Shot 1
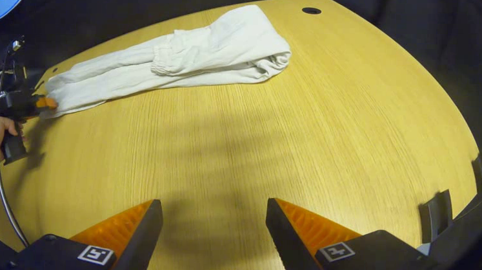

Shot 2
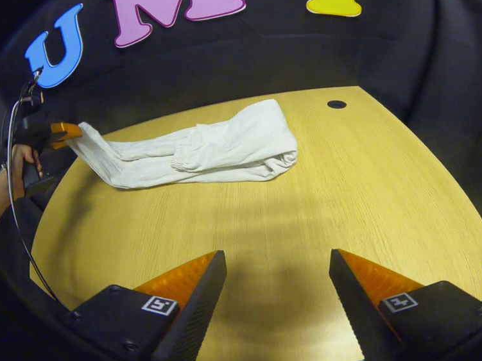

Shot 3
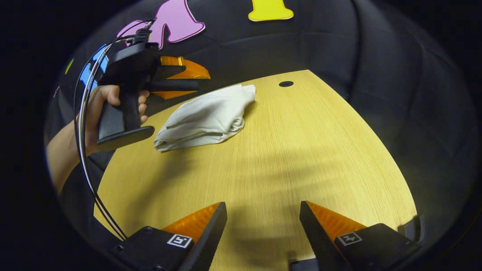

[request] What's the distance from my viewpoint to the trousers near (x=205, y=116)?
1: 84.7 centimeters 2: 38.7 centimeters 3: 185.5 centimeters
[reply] 2
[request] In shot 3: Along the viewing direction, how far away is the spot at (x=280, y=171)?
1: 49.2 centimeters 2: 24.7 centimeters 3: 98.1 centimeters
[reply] 2
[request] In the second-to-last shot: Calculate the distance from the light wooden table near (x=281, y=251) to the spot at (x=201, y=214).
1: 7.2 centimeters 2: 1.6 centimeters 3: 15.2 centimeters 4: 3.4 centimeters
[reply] 3
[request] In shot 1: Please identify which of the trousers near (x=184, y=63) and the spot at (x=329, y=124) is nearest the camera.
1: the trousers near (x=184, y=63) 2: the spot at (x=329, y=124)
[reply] 2
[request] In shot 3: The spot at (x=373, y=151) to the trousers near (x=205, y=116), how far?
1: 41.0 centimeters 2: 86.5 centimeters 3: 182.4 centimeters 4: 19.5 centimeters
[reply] 1
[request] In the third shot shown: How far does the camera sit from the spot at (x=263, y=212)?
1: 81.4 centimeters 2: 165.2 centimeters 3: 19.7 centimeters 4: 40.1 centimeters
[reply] 3
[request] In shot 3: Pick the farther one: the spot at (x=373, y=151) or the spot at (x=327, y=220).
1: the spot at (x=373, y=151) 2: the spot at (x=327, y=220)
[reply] 1
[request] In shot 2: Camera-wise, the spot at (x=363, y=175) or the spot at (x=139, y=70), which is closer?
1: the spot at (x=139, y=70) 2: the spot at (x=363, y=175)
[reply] 2
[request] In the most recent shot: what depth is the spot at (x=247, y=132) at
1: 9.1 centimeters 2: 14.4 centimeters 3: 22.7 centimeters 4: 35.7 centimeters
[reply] 4
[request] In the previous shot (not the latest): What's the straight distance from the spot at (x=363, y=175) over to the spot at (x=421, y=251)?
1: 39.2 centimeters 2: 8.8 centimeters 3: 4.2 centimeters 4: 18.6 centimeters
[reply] 4
